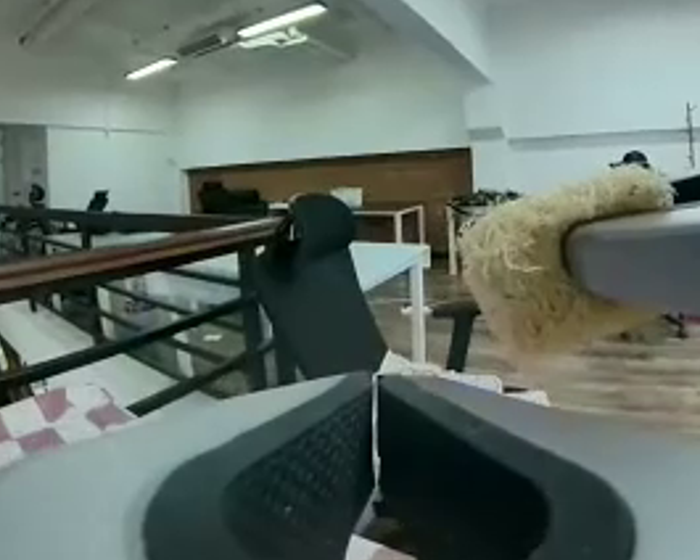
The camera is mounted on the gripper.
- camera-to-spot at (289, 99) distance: 5.23 metres.
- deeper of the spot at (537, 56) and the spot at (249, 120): The spot at (249, 120).
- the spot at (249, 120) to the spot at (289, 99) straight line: 0.79 metres.
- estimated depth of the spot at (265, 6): 3.94 metres.
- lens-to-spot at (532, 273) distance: 0.14 metres.
